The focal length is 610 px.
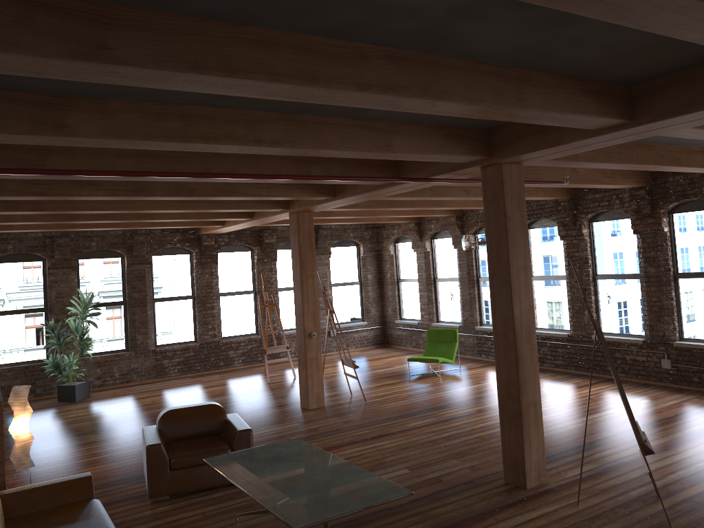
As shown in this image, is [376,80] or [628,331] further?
[628,331]

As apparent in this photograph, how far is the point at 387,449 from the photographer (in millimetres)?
7196

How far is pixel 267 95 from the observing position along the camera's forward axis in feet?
10.6

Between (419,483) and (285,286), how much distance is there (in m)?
9.21

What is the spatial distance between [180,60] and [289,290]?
12331 mm

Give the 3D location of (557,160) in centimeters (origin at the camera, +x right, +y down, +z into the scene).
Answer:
(210, -77, 624)

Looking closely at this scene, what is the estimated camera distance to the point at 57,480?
5078mm

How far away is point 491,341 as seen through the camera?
500 inches

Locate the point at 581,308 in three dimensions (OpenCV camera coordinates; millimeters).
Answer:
(4070, 1283, 10780)

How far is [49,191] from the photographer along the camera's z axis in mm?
6418

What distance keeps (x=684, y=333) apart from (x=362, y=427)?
5.23m

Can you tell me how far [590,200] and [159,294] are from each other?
897 cm

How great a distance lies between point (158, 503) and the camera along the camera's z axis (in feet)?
19.5

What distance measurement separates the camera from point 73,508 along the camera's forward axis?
485 cm

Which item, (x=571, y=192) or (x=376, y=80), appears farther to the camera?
(x=571, y=192)

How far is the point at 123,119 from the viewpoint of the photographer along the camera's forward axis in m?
4.02

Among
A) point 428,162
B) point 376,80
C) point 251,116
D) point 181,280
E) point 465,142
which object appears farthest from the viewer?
point 181,280

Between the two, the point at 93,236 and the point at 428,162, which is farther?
the point at 93,236

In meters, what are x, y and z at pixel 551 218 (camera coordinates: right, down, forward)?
(3.67, -0.32, 11.24)

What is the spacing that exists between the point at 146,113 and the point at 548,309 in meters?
9.37

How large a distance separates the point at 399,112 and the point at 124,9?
2606 mm

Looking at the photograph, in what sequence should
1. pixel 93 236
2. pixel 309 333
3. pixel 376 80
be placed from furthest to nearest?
1. pixel 93 236
2. pixel 309 333
3. pixel 376 80

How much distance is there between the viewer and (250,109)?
448 centimetres
